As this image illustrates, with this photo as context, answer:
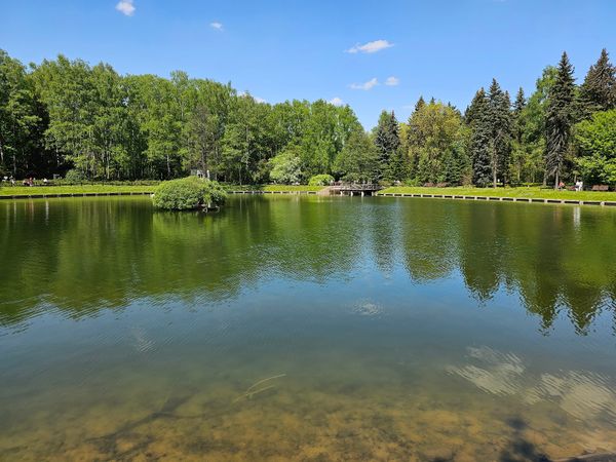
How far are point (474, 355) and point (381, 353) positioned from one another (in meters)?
2.17

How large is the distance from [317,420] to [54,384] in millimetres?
5312

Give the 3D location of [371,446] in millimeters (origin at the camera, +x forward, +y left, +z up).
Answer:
(6160, -968, -3297)

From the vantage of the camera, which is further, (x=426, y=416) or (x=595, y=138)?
(x=595, y=138)

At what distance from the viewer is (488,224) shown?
31812 millimetres

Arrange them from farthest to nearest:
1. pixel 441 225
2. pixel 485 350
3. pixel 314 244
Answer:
pixel 441 225
pixel 314 244
pixel 485 350

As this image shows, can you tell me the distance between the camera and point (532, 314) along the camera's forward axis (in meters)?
12.0

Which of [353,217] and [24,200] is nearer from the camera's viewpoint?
[353,217]

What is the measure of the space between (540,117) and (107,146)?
273 ft

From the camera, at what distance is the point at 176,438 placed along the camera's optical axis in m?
6.31

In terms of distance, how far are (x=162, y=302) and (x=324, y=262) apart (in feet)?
26.1

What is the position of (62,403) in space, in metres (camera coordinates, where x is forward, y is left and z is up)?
(7.29, 4.46, -3.14)

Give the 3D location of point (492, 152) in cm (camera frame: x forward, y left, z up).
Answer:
(6925, -3175, 1353)

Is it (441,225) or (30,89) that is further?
(30,89)

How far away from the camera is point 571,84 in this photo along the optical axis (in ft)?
188

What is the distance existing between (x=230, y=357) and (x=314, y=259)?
10.5m

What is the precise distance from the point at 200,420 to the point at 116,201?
2153 inches

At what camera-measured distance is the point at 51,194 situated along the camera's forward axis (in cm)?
6222

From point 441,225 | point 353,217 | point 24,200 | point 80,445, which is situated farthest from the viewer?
point 24,200

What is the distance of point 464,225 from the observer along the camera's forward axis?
31.3 m

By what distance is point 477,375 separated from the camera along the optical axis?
8.41 m

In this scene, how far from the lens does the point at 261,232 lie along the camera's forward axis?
90.4 feet

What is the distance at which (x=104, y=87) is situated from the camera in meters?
74.8
